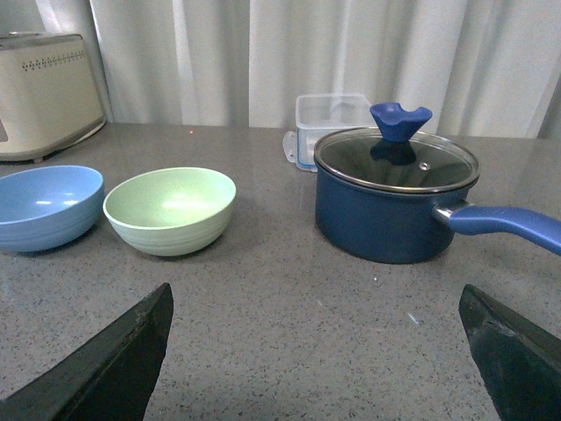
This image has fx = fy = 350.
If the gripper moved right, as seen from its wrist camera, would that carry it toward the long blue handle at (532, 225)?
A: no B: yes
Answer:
B: yes
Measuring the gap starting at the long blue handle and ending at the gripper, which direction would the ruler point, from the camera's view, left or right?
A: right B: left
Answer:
B: left
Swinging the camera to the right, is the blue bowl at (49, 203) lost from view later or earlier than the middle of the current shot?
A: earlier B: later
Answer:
A: earlier
